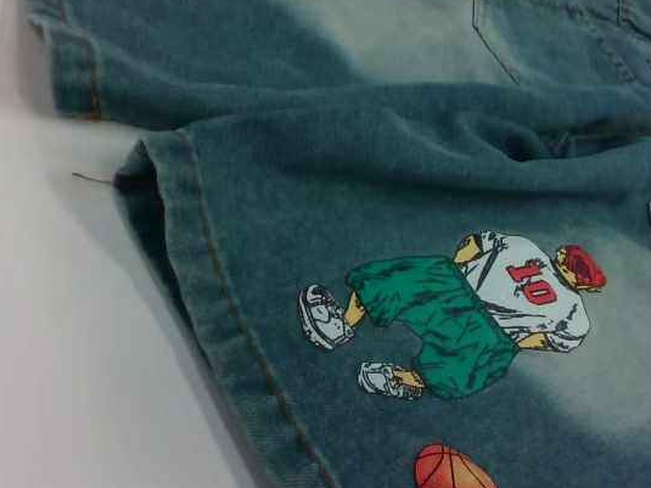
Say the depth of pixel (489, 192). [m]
0.319 m
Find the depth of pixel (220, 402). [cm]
21.4 cm
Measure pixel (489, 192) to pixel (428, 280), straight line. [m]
0.061 m
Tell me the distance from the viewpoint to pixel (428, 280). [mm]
282 mm
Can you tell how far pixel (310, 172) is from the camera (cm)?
28.1 cm
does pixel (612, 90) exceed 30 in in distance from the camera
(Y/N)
N
